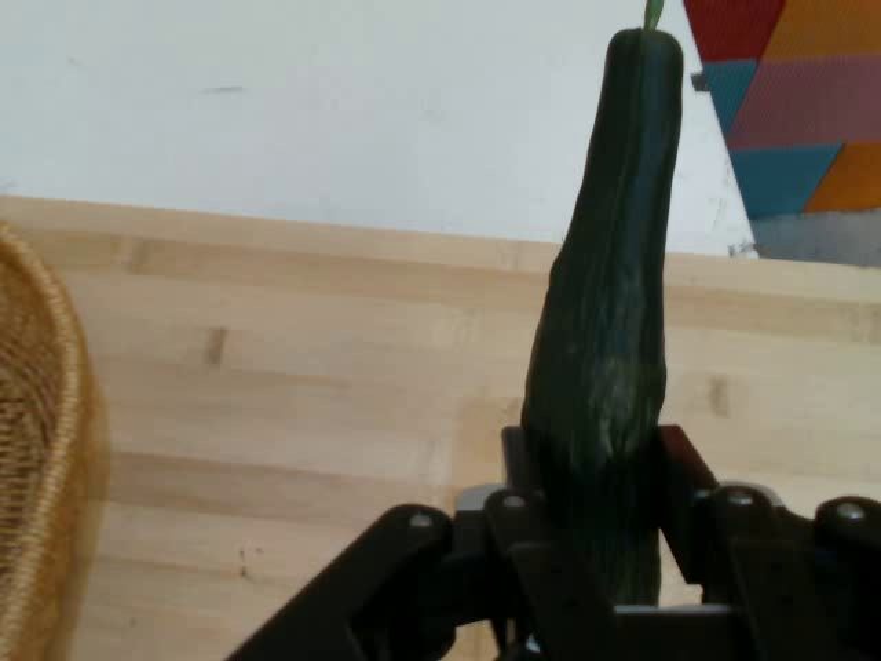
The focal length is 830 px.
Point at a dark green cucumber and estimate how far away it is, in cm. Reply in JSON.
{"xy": [598, 372], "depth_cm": 17.2}
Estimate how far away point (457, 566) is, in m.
0.133
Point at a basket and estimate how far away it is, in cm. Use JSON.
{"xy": [44, 361], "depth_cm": 40.1}
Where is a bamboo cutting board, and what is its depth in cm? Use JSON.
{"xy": [304, 378], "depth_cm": 42.1}
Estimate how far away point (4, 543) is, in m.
0.367
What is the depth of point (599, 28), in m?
0.545
